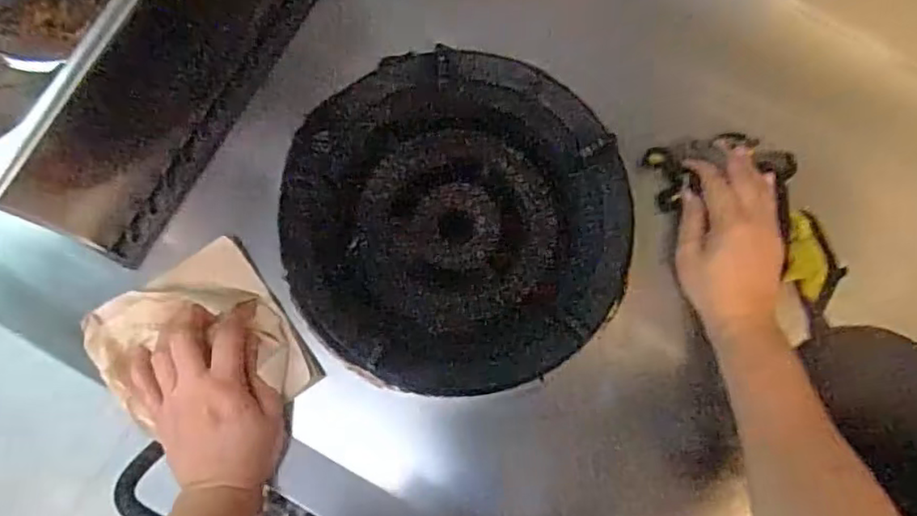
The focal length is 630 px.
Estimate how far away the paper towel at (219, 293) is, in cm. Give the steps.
Edges: (118, 401), (280, 303)
Actual size ~ 14.3 cm
Size in pixels = sqrt((280 - 118)**2 + (401 - 303)**2) = 189 px
Depth = focal length * actual size / size in pixels = 630 * 14.3 / 189 = 47.7 cm
